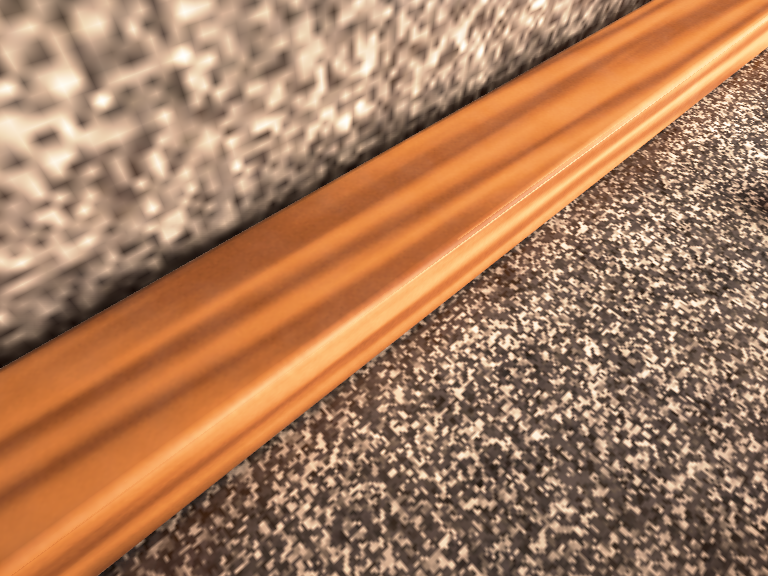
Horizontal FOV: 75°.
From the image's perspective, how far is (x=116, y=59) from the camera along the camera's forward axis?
1.002 feet

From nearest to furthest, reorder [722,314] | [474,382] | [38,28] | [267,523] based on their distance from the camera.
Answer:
1. [38,28]
2. [267,523]
3. [474,382]
4. [722,314]

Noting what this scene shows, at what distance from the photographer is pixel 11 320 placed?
364mm

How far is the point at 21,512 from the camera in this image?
0.297 meters

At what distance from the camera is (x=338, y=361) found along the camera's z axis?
40.8 centimetres

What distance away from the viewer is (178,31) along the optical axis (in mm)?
320

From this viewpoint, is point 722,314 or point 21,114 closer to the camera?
point 21,114

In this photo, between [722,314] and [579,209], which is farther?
[579,209]

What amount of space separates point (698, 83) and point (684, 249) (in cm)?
25.6

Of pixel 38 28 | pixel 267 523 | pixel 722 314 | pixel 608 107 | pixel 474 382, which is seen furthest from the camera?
pixel 608 107

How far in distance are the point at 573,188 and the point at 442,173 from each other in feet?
0.560

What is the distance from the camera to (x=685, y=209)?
1.956 feet

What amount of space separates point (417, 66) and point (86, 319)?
1.246 ft

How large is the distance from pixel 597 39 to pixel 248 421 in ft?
2.070

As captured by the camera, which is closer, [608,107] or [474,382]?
[474,382]

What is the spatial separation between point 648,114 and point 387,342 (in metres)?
0.415

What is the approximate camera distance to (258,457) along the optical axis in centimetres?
40.9

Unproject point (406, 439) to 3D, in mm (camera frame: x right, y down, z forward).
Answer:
(19, 127, 421)

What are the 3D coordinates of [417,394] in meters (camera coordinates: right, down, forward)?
(0.030, 0.094, 0.446)

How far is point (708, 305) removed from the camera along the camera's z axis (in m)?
0.513

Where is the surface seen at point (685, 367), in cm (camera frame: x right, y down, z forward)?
(28.1, 7.4, 46.9)

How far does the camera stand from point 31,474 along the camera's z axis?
31.0 cm

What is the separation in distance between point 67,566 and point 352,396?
0.227 meters
